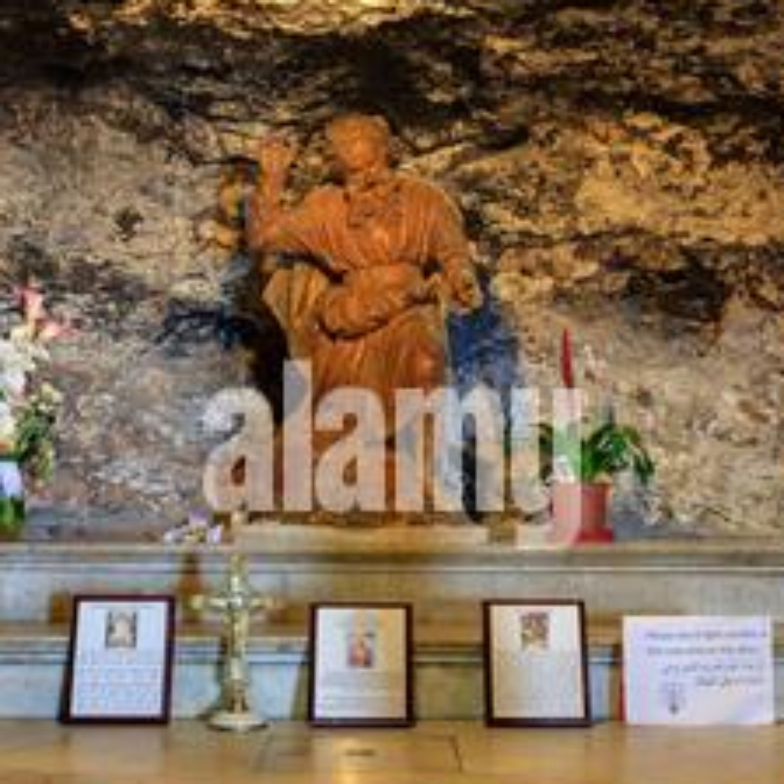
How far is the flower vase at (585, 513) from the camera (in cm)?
336.3
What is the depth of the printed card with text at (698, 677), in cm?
291.8
